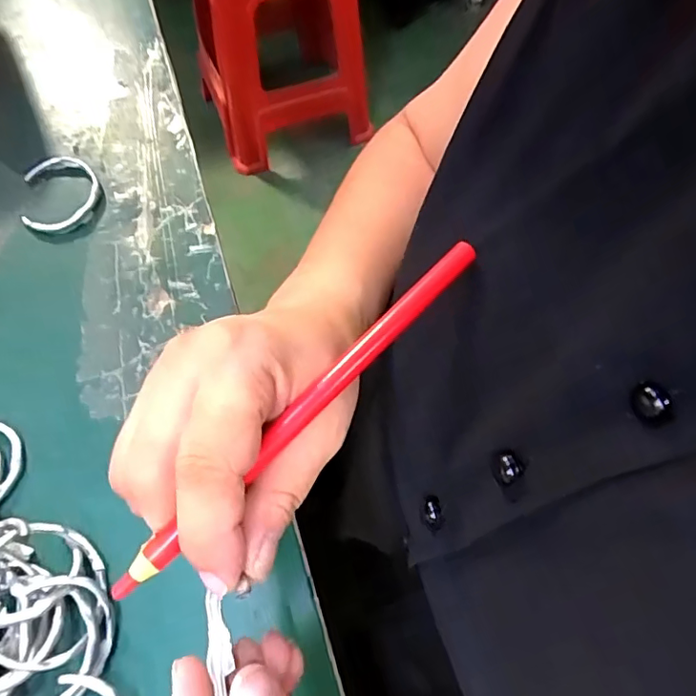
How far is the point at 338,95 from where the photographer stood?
1243 millimetres

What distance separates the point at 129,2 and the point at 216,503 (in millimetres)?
490

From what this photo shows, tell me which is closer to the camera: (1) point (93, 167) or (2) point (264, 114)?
(1) point (93, 167)

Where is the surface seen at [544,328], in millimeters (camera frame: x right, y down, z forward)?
(68, -7, 181)

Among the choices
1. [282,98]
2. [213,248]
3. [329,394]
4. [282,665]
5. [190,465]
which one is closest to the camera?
[190,465]

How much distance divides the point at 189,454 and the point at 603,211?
0.15m

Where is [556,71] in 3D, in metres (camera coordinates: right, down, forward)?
(0.076, -0.101, 0.191)

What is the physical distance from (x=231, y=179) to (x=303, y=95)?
44.0 centimetres

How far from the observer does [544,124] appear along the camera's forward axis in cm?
19.0

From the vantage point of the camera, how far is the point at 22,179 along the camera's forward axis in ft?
1.32

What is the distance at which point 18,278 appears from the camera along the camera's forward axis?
371 millimetres

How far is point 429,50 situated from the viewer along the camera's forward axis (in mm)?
1553

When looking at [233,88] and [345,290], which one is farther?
[233,88]

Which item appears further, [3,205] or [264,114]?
[264,114]

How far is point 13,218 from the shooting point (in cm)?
38.4

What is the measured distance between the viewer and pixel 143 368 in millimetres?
340

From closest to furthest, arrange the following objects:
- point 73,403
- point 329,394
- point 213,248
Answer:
point 329,394 < point 73,403 < point 213,248

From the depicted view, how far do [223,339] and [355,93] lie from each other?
4.111ft

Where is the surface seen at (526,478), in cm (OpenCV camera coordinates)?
(5.7, 4.2, 17.0)

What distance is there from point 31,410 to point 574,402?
1.004 ft

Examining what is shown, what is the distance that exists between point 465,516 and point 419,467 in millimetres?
32

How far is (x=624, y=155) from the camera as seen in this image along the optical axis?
0.17 metres

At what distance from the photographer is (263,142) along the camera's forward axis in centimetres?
130.5
